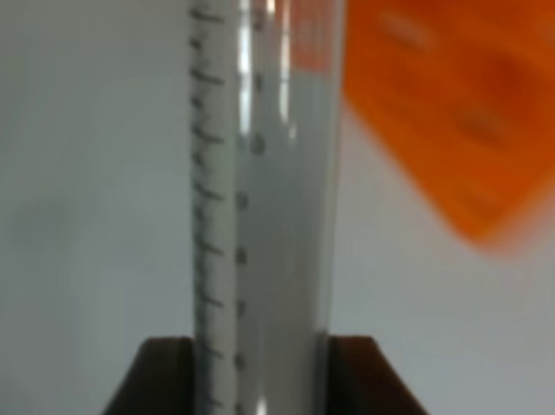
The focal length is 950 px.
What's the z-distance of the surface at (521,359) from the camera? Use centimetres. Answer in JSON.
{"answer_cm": 31.8}
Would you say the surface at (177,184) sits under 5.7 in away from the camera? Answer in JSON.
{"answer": false}
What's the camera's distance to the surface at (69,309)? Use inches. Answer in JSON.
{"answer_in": 12.7}
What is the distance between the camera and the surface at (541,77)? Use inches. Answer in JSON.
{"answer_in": 10.6}
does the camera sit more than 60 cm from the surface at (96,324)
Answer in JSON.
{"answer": false}
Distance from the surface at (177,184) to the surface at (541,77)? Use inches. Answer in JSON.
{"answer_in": 4.8}
